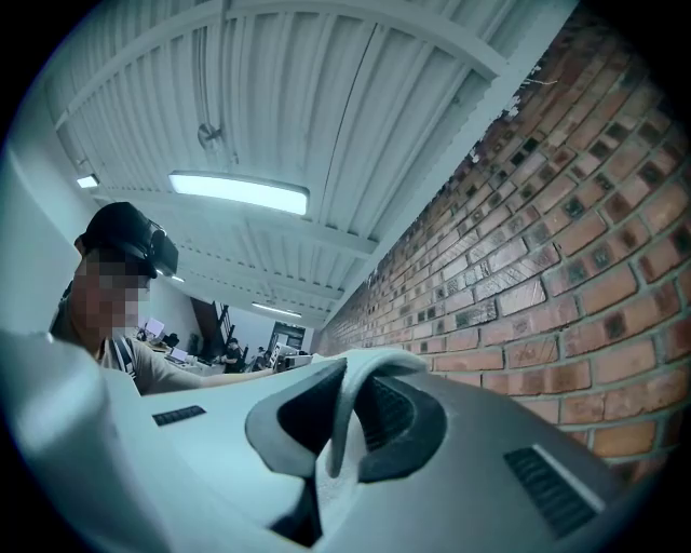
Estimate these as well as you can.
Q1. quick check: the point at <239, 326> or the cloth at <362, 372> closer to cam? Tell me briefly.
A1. The cloth at <362, 372>, I think.

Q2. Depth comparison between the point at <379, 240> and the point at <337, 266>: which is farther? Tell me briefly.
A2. Farther: the point at <337, 266>

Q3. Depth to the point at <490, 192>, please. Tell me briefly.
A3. Estimated at 0.39 meters.

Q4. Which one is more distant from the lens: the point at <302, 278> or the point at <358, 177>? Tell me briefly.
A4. It would be the point at <302, 278>.

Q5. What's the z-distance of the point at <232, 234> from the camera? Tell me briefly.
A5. Approximately 1.99 meters.

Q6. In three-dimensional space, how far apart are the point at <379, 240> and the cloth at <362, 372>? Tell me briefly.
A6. roughly 1.73 meters

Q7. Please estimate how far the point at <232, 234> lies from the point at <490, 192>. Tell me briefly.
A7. Roughly 2.66 meters.

